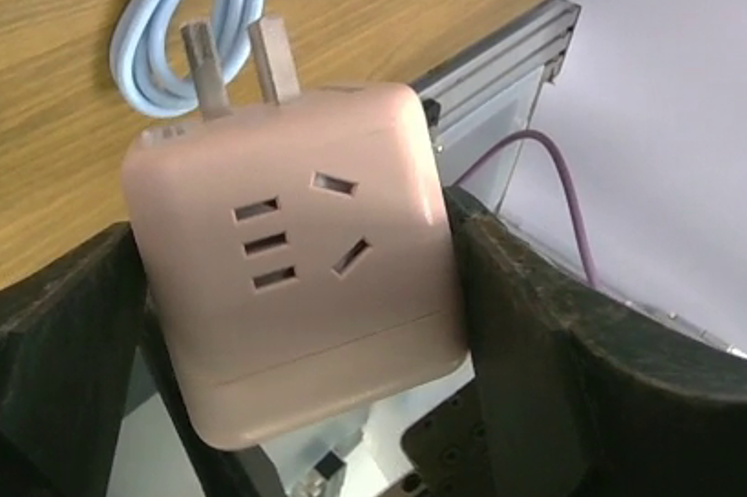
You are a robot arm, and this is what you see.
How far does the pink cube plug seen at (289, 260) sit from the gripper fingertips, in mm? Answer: 23
